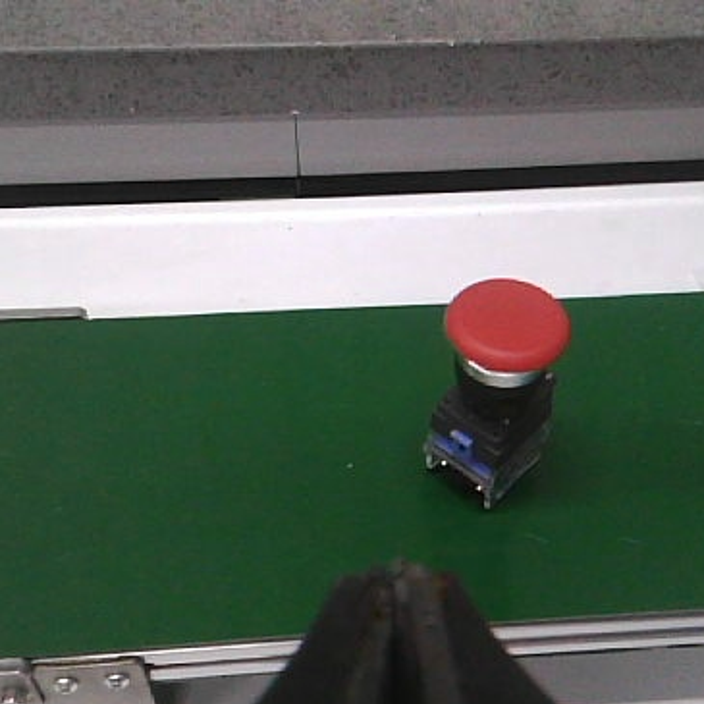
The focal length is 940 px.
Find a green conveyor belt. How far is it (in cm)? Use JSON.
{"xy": [126, 483], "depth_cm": 33.3}
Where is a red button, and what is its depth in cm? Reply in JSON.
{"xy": [508, 326], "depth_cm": 28.2}
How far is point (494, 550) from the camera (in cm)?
31.8
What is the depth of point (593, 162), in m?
0.555
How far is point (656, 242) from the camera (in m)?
0.524
